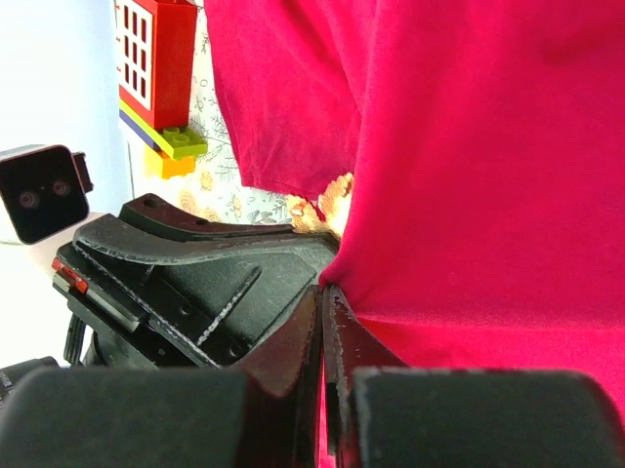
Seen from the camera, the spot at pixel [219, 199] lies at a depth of 36.7 cm.
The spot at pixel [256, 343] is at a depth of 19.5 cm.
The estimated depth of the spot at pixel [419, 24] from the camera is 14.7 cm.
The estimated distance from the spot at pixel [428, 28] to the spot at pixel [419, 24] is 0.4 cm.
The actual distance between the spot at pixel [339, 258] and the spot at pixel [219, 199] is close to 23.9 cm.
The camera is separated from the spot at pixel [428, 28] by 14.9 cm.
